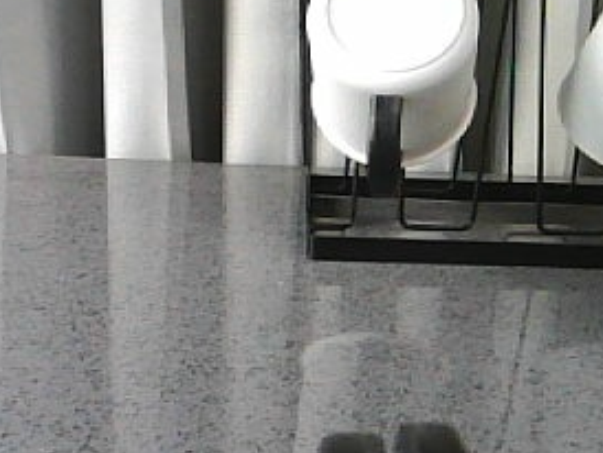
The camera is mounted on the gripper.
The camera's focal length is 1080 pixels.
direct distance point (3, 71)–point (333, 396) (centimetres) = 42.5
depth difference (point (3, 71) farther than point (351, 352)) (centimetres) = 28.2
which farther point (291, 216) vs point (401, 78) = point (291, 216)
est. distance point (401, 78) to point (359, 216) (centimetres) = 15.2
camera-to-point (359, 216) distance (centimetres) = 65.8
